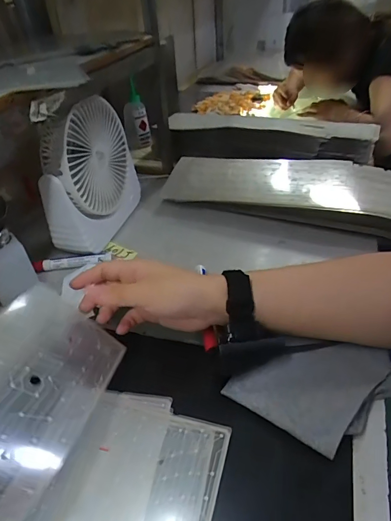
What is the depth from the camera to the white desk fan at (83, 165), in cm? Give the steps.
Opposite edges: (69, 110), (105, 246)
True span across the line of sight ≈ 21.3 cm
Apparent span = √((105 - 69)² + (246 - 110)²) = 141 px
Focal length ≈ 370 px
Depth = focal length × true span / apparent span = 370 × 21.3 / 141 = 55.9 cm
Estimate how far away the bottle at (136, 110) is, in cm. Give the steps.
Opposite edges: (130, 77), (145, 148)
True span across the line of sight ≈ 16.7 cm
Apparent span = √((145 - 130)² + (148 - 77)²) = 73 px
Depth = focal length × true span / apparent span = 370 × 16.7 / 73 = 84.6 cm
